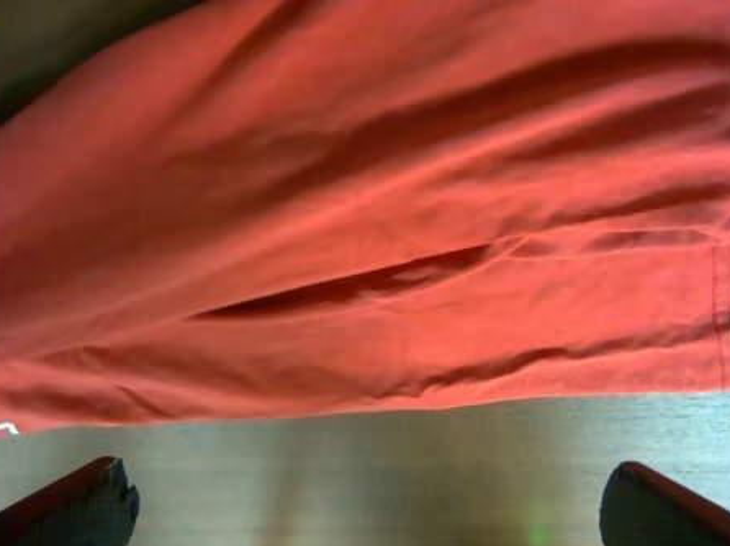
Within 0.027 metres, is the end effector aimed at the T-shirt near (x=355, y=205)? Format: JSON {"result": true}
